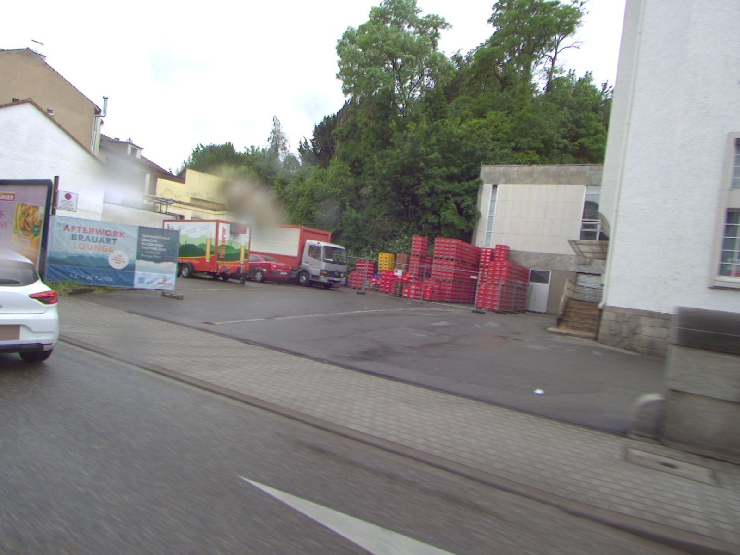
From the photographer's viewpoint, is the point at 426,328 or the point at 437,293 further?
the point at 437,293

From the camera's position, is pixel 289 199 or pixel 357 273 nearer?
pixel 357 273

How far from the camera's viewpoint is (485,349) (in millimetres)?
10967

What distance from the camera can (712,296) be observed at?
12.8 metres

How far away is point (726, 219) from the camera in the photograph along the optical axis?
42.1ft

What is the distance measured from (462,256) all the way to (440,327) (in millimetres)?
19286

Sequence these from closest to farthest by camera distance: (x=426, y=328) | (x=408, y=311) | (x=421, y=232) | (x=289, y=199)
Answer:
(x=426, y=328) < (x=408, y=311) < (x=421, y=232) < (x=289, y=199)

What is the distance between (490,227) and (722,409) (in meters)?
35.9

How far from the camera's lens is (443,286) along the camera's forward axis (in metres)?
32.4

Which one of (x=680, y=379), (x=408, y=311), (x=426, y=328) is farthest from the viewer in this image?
(x=408, y=311)

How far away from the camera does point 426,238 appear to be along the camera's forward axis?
35.4m

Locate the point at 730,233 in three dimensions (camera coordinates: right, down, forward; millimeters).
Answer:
(10233, -1198, 13373)

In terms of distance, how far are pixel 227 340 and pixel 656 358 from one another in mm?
11609

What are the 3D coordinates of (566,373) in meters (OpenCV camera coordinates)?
(3.90, 1.84, 9.14)

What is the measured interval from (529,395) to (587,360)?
4902mm

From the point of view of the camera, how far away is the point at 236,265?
21.0 m

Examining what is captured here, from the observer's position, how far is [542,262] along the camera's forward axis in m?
35.3

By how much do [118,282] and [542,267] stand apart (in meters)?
30.1

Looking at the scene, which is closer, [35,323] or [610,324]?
[35,323]

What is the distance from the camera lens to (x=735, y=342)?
523cm

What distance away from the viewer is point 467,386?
733 centimetres

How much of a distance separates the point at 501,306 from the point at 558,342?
564 inches

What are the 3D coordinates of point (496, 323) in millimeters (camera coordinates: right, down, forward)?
(4911, 1729, 17962)
